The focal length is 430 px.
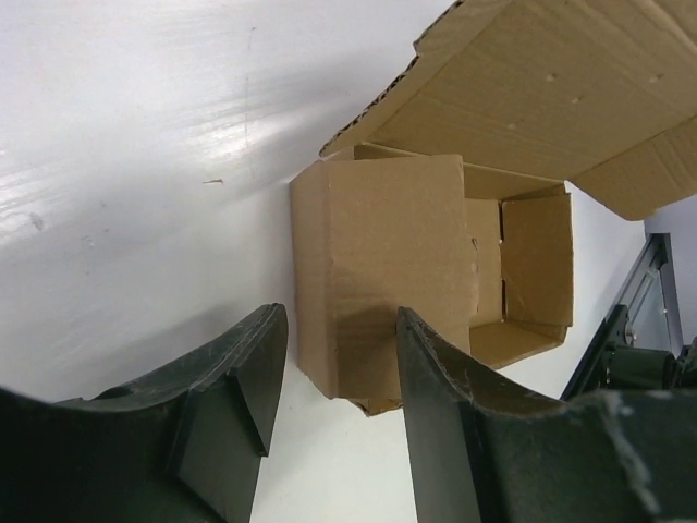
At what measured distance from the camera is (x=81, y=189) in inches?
5.76

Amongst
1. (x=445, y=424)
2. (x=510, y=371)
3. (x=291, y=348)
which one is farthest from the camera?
(x=510, y=371)

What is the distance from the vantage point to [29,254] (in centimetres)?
13.6

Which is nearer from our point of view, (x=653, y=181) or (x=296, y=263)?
(x=296, y=263)

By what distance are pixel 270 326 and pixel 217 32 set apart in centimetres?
13.6

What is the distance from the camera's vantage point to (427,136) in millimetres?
176

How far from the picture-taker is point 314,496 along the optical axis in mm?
210

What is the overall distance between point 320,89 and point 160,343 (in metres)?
0.144

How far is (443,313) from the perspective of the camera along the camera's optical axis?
164 millimetres

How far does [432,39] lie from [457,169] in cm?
5.5

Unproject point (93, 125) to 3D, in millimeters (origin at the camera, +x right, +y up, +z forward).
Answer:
(-92, 49, 149)

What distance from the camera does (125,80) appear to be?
15.7 cm

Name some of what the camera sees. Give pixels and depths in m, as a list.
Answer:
- folded end wall (381, 262): 0.161 m

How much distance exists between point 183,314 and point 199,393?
0.344 ft

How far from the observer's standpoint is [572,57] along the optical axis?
0.471 ft

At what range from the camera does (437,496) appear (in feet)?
0.233

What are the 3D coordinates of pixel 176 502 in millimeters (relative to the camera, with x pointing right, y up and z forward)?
(-28, -38, 67)

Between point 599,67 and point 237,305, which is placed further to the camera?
point 237,305
